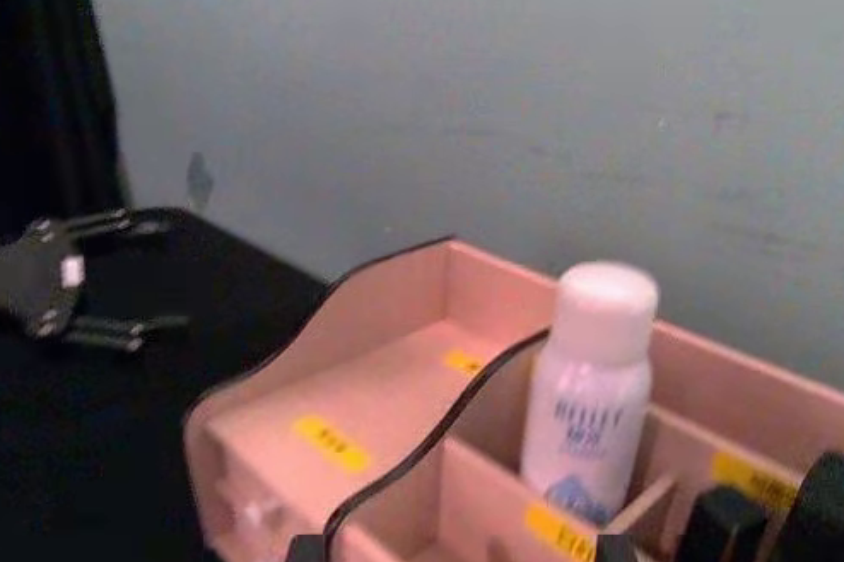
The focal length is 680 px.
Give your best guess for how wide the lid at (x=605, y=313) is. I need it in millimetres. Maybe 34mm.
